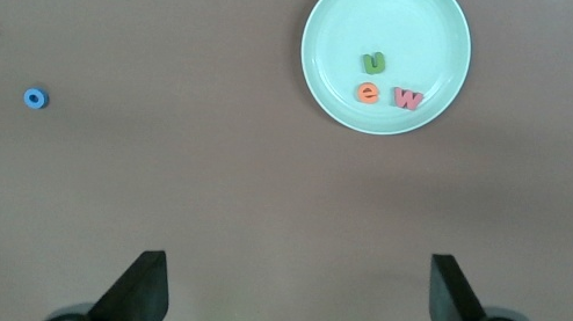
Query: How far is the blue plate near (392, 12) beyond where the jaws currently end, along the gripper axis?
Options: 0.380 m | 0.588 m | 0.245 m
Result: 0.380 m
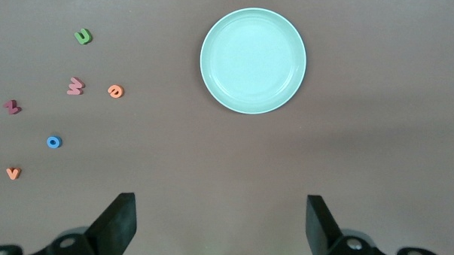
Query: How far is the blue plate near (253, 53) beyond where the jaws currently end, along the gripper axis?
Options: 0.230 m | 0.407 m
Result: 0.407 m
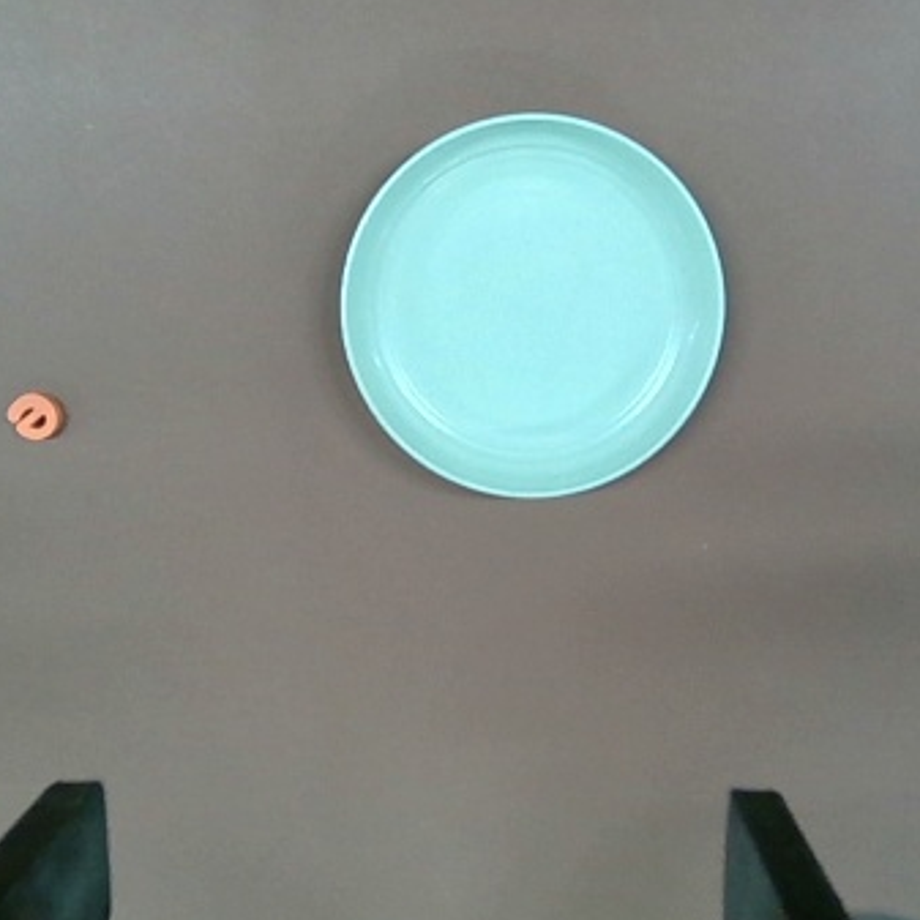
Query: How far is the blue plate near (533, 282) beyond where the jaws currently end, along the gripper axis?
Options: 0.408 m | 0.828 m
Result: 0.408 m
